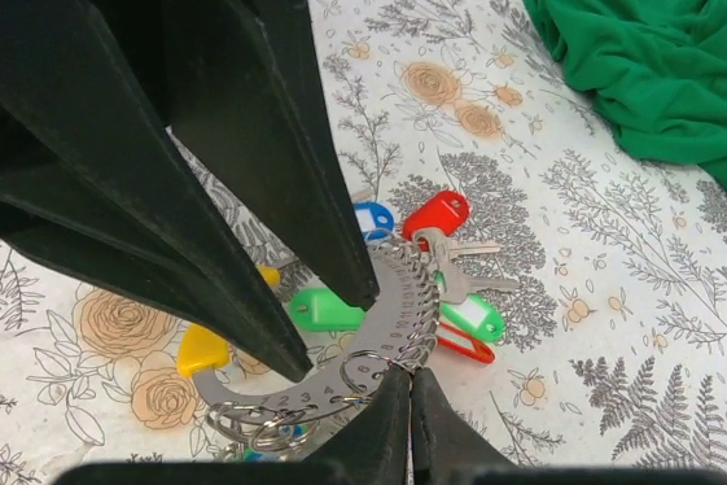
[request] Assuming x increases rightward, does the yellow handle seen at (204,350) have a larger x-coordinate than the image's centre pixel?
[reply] no
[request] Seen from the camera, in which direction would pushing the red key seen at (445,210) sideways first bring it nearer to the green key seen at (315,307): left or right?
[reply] left
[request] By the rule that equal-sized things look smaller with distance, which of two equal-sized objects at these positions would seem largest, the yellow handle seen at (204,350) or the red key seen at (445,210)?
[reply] the yellow handle
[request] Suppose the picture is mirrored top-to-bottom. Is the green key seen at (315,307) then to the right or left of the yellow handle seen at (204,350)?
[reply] right
